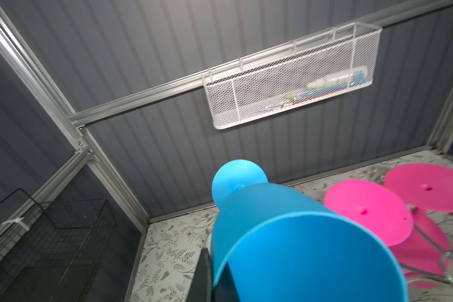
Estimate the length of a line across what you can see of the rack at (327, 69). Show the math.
Real span ≈ 39.2 cm
Edge pixels: (207, 100), (377, 49)
Span in the image = √((377 − 207)² + (100 − 49)²) = 177 px
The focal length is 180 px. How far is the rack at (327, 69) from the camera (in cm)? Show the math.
Depth = focal length × real span ÷ span in the image = 180 × 39.2 ÷ 177 = 39.9 cm
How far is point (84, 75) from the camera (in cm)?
49.1
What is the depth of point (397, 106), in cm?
59.2
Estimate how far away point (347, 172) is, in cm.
66.8
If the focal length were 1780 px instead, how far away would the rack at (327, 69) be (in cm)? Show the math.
Depth = focal length × real span ÷ span in the image = 1780 × 39.2 ÷ 177 = 394.2 cm
